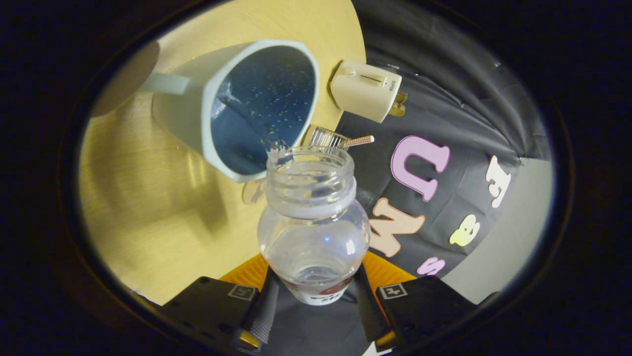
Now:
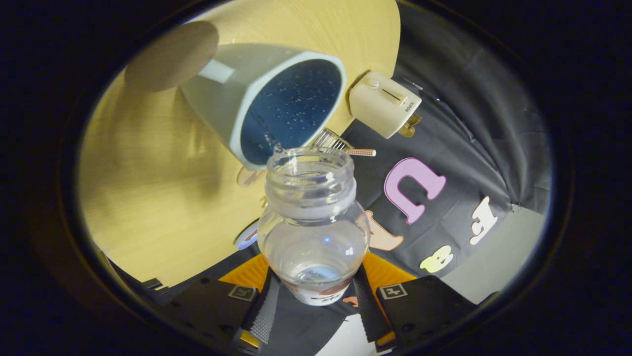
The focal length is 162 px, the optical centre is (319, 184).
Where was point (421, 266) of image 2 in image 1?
[451, 241]
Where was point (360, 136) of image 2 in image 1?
[354, 128]
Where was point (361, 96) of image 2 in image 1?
[342, 85]
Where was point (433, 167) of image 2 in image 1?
[433, 140]
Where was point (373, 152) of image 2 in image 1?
[371, 138]
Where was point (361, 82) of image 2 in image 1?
[338, 73]
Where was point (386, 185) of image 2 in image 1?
[393, 168]
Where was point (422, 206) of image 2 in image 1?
[435, 181]
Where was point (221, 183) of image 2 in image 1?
[226, 206]
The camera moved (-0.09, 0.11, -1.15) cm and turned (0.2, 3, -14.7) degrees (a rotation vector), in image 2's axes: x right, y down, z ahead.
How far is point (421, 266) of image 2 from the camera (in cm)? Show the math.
Same point in image 1: (451, 241)
Lens distortion: too large to triangulate
Depth ≈ 75.2 cm
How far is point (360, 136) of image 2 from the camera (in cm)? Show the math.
Same point in image 1: (354, 128)
Lens distortion: too large to triangulate
Depth ≈ 76.5 cm
